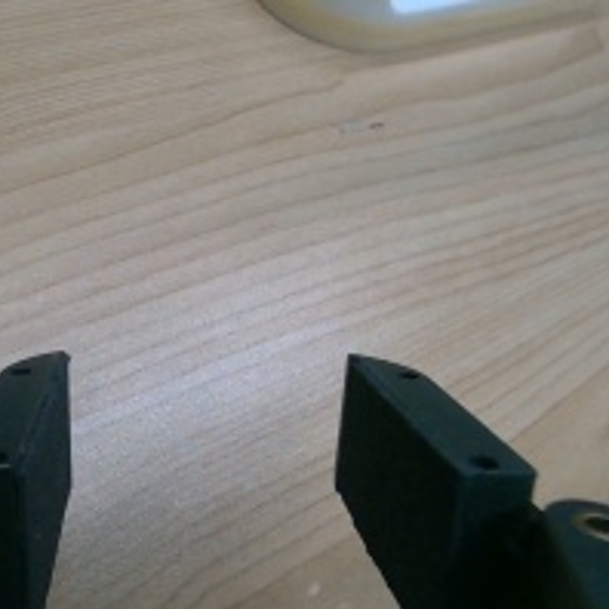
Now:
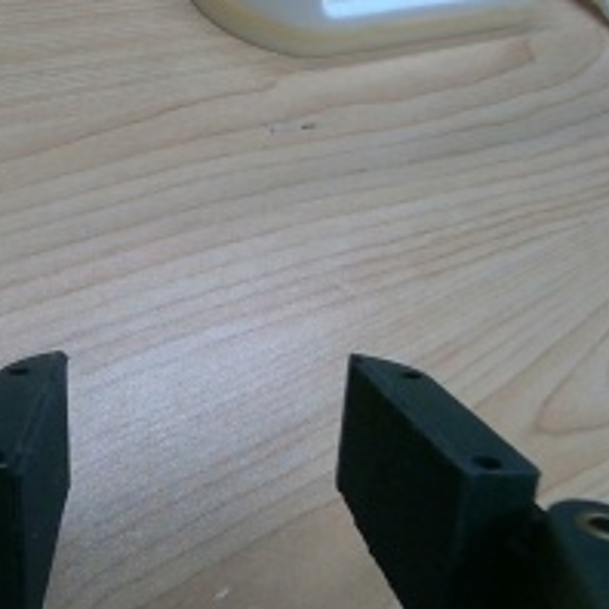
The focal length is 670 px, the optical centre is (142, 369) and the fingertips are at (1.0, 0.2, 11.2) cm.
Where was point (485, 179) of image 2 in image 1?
[555, 176]
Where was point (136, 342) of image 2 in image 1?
[221, 347]
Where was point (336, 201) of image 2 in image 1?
[408, 202]
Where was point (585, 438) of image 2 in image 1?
out of view
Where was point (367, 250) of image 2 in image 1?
[440, 252]
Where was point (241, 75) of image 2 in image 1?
[308, 74]
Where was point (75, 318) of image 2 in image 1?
[162, 323]
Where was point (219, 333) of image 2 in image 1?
[300, 337]
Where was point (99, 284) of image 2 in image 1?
[182, 290]
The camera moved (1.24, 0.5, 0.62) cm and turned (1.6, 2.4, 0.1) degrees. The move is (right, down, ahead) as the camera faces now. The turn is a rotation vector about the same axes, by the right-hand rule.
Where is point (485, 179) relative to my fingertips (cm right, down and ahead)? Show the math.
In image 1: (555, 176)
Lens distortion: small
Without the rotation = (555, 176) rotated by (-1.6, -2.4, -0.1) degrees = (514, 200)
Parallax in x = 514 - 485 = 29 px
Pixels from centre = 514 - 142 = 372 px
Depth = (focal length * move right - pixels from centre * move ahead) / parallax = (670 * 1.24 - 372 * 0.62) / 29 = (830.8 - 230.64) / 29 = 600.16 / 29 = 20.7 cm
Right of the camera = (x - centre x) * depth / focal length = (485 - 142) * 20.7 / 670 = 10.6 cm
Down from the camera = (y - centre y) * depth / focal length = (179 - 369) * 20.7 / 670 = -5.9 cm
Offset = (right, down, depth) - fingertips = (10.6, -5.9, 20.7) - (1.0, 0.2, 11.2) = (9.6, -6.1, 9.5) cm
Between the fingers? no
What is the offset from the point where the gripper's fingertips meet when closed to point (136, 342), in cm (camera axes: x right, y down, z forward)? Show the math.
In image 1: (221, 347)
Lens distortion: small
Without the rotation = (221, 347) rotated by (-1.6, -2.4, -0.1) degrees = (193, 366)
Parallax in x = 193 - 136 = 57 px
Pixels from centre = 193 - 142 = 51 px
Depth = (focal length * move right - pixels from centre * move ahead) / parallax = (670 * 1.24 - 51 * 0.62) / 57 = (830.8 - 31.62) / 57 = 799.18 / 57 = 14.0 cm
Right of the camera = (x - centre x) * depth / focal length = (136 - 142) * 14.0 / 670 = -0.1 cm
Down from the camera = (y - centre y) * depth / focal length = (342 - 369) * 14.0 / 670 = -0.6 cm
Offset = (right, down, depth) - fingertips = (-0.1, -0.6, 14.0) - (1.0, 0.2, 11.2) = (-1.1, -0.8, 2.8) cm
Between the fingers? no
